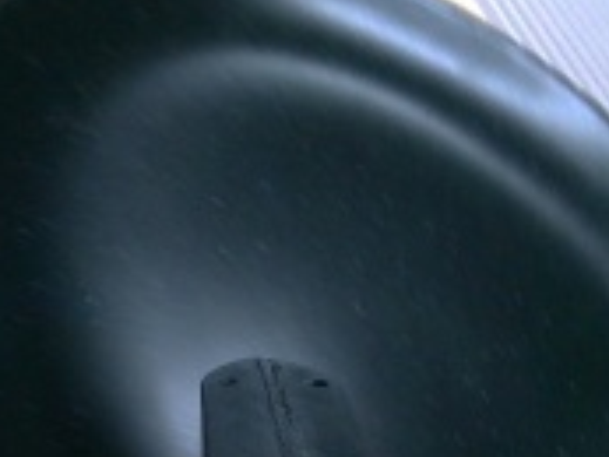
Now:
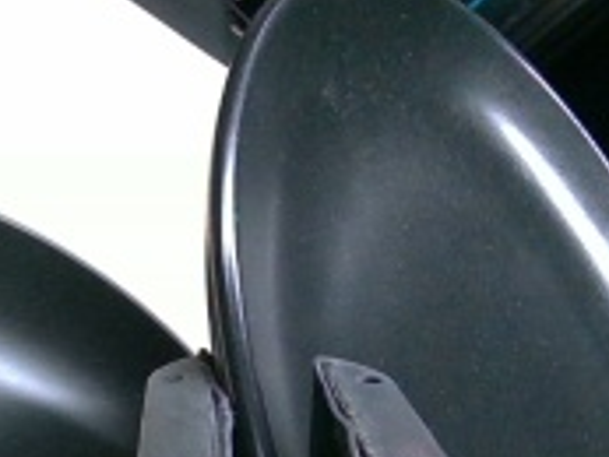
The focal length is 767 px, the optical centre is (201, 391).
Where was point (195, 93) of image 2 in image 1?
out of view
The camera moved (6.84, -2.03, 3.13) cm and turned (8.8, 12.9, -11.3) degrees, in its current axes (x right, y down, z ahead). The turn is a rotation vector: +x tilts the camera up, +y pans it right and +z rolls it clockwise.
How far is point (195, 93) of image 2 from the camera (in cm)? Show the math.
Same point in image 1: out of view, so can't triangulate
Depth by eye ≈ 43.0 cm
